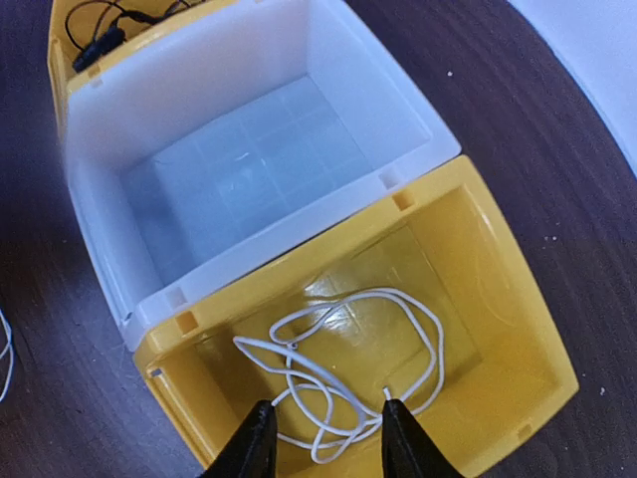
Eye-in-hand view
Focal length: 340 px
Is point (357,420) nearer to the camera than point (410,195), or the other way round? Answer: Point (410,195).
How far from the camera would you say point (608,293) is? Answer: 20.1 cm.
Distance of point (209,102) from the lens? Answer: 18.7 cm.
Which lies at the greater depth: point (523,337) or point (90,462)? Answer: Point (90,462).
